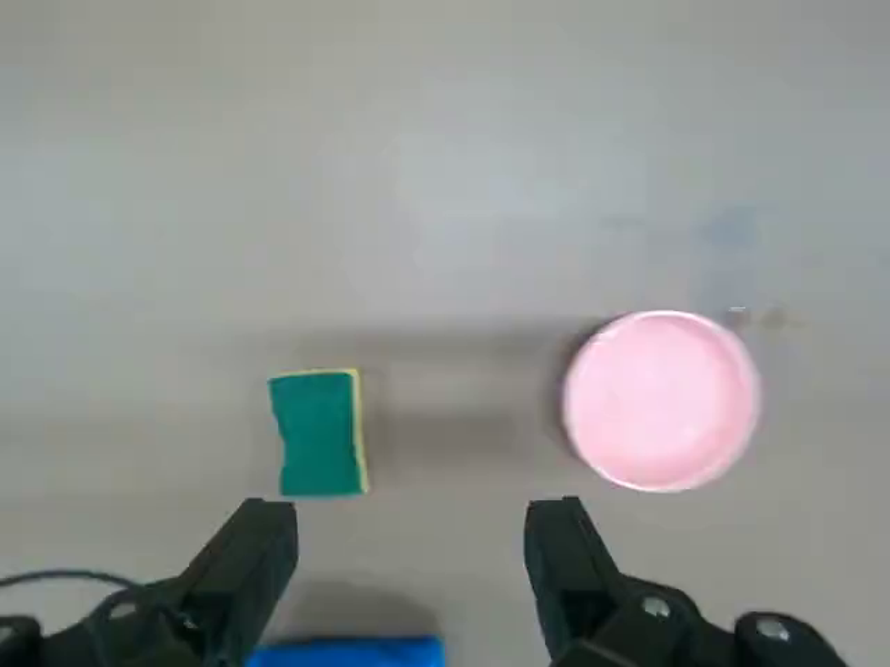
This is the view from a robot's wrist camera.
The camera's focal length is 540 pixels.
Query: how long is the sponge at <317, 432>
Report lengths in centimetres. Tell me briefly.
Result: About 10.5 centimetres.
Query: Guess how far the sponge at <317, 432> is from the lens. Report lengths in centimetres. Tell me briefly.
Result: The depth is 43.5 centimetres.
Query: What's the sponge at <317, 432>'s width? Report lengths in centimetres. Tell me briefly.
Result: The sponge at <317, 432>: about 6.7 centimetres.
